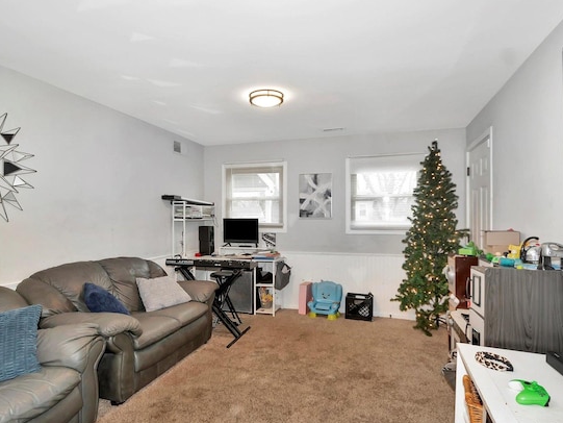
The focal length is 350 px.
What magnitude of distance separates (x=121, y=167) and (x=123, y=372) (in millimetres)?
2288

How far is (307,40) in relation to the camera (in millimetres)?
2413

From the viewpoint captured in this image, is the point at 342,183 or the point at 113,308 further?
the point at 342,183

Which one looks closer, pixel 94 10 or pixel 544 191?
pixel 94 10

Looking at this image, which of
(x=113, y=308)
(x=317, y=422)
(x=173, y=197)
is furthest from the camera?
(x=173, y=197)

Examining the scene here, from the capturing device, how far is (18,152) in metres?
2.82

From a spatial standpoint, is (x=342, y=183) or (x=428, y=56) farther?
(x=342, y=183)

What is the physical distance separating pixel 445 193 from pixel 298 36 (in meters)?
2.94

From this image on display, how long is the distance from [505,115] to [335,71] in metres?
1.60

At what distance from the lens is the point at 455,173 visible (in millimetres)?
4838

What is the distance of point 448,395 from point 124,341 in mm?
2511

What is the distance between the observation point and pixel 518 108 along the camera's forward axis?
2.91m

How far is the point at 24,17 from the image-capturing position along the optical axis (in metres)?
2.06

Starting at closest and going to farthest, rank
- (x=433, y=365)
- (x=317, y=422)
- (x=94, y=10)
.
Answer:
1. (x=94, y=10)
2. (x=317, y=422)
3. (x=433, y=365)

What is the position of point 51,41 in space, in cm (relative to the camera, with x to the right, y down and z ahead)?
(-158, -117, 234)

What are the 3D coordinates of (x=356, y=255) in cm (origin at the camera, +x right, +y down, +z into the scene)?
(107, 64, 518)

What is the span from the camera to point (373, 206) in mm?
5219

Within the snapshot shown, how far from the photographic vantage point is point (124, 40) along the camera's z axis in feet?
7.74

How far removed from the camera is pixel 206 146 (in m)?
5.87

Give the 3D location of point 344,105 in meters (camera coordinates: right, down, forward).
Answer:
(0.68, -1.14, 3.85)

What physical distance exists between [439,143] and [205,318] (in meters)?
3.79

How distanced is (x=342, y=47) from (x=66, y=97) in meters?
2.58

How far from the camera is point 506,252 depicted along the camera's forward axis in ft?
9.06
